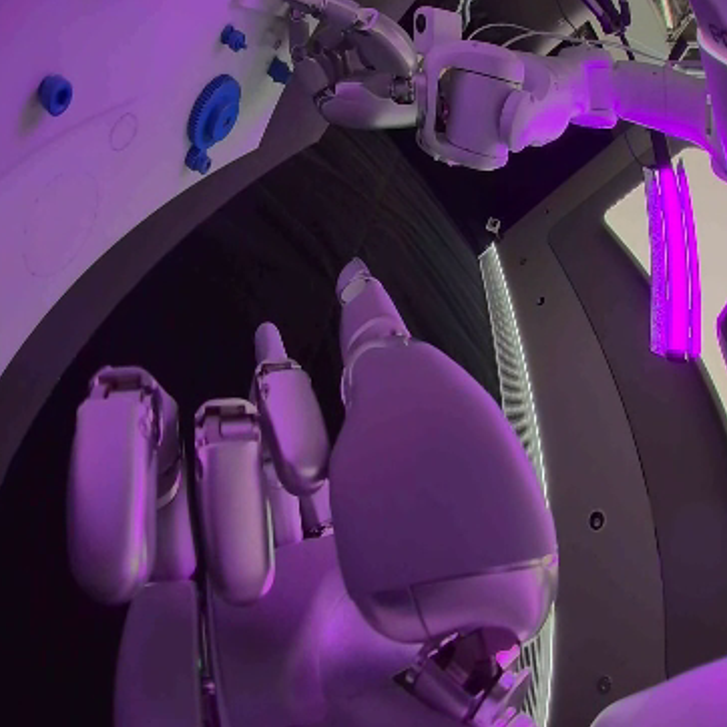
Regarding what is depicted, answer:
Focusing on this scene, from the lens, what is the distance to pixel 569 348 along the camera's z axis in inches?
61.08

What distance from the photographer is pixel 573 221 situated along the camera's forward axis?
204.8cm

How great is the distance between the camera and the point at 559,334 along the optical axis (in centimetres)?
167.7

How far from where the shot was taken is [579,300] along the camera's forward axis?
1.650 metres

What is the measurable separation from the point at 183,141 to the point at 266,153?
275 millimetres

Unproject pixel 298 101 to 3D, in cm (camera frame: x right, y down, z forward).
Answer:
(-10.3, -35.7, 37.1)

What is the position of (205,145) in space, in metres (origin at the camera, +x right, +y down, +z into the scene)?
(-0.143, -0.166, 0.195)

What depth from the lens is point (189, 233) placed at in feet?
1.068

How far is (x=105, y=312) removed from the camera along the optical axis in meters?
0.206

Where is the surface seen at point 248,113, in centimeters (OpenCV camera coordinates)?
(-13.0, -23.7, 24.9)

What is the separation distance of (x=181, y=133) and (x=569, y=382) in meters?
1.950

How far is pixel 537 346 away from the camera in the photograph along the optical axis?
1790 mm

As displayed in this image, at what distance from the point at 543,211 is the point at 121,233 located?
3.476m

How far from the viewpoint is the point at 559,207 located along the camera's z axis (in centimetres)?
231.7

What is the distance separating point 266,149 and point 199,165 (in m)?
0.243

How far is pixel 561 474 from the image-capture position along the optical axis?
1.203 meters
